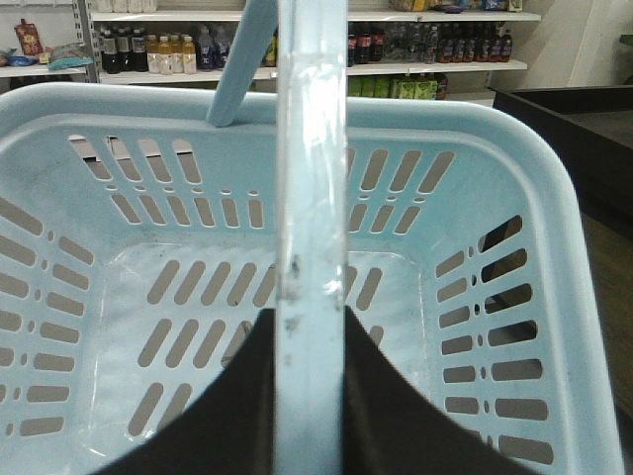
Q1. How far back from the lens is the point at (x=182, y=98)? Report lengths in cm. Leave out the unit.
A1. 22.0

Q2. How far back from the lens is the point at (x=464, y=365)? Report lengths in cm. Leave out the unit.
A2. 27.1

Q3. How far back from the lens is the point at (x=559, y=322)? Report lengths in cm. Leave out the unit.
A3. 20.4

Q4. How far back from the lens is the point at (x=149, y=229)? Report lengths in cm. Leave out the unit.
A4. 33.2

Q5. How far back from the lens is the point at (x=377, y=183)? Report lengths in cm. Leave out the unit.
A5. 27.8

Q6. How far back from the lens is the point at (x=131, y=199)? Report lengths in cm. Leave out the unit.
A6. 30.1

